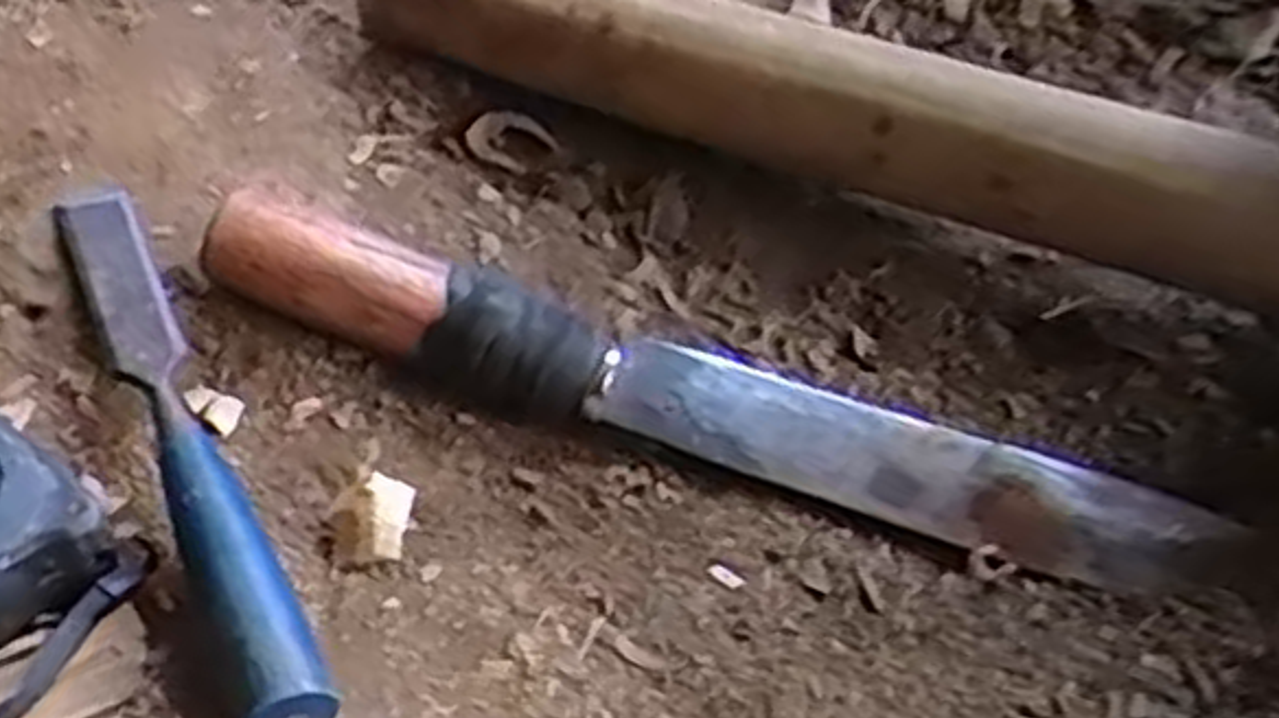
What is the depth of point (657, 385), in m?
0.444
